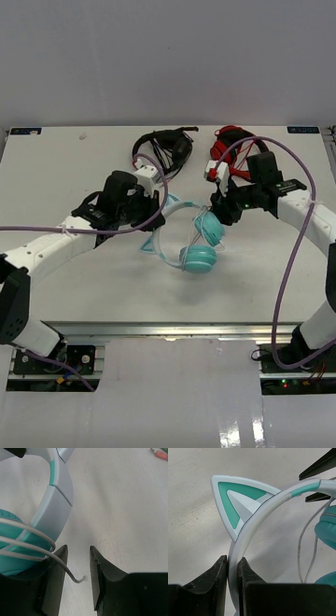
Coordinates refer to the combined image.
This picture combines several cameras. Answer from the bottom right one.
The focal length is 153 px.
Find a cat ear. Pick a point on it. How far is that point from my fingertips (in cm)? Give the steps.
Where the fingertips would meet: pixel (233, 560), depth ≈ 14.9 cm
Cat ear: pixel (234, 500), depth ≈ 11.5 cm
Forward = object depth − fingertip depth = 11.5 − 14.9 = -3.4 cm
Right of the fingertips ≈ 0.2 cm
Down from the fingertips ≈ -4.9 cm
Distance = √(forward² + right² + down²) = √((-3.4)² + 0.2² + (-4.9)²) = 6.0 cm
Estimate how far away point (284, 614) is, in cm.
3.0
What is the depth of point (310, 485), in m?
0.115
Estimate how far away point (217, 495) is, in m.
0.115
